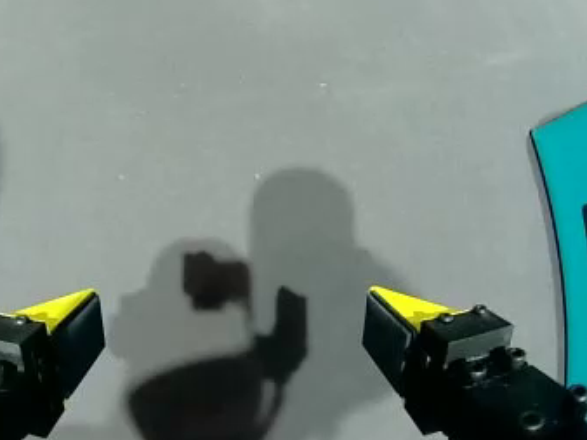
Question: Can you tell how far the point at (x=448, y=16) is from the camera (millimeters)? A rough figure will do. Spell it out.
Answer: two hundred ninety-five millimetres

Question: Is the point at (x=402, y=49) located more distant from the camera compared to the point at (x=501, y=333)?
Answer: yes

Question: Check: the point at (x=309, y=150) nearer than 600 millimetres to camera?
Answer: yes

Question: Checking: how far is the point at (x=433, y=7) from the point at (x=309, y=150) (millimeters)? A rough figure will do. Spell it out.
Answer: one hundred ninety-six millimetres

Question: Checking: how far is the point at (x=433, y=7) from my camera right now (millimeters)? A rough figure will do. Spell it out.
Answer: two hundred ninety-three millimetres

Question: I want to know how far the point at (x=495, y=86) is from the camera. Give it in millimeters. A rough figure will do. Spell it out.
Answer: two hundred ninety-five millimetres

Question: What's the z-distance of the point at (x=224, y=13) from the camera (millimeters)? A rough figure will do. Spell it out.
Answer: two hundred sixty-five millimetres

